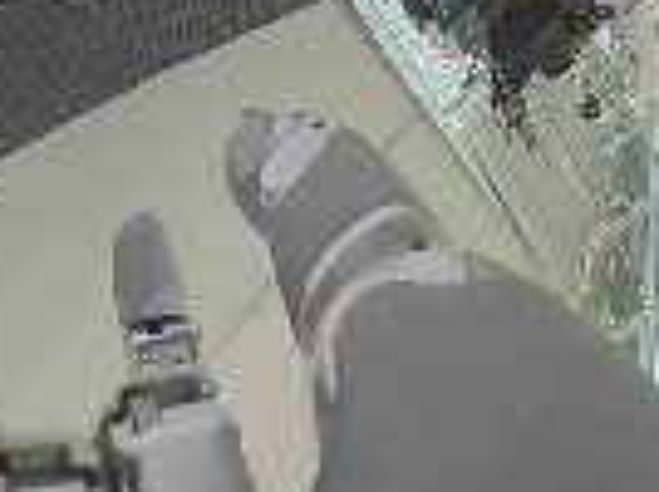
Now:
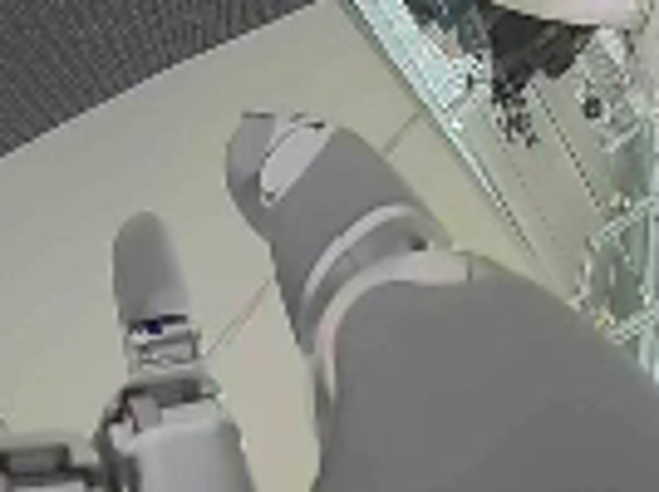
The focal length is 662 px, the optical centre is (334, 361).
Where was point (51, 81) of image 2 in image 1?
[47, 85]
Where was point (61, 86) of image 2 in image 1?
[57, 89]
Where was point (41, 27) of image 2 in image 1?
[37, 31]
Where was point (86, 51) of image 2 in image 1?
[82, 55]
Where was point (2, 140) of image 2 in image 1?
out of view
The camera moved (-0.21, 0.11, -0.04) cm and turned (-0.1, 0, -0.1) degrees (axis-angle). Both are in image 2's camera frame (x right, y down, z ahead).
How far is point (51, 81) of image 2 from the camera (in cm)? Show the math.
Same point in image 1: (47, 85)
Lens distortion: too large to triangulate
Estimated depth ≈ 36.8 cm
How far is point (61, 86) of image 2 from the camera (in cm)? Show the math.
Same point in image 1: (57, 89)
Lens distortion: too large to triangulate
Estimated depth ≈ 38.4 cm
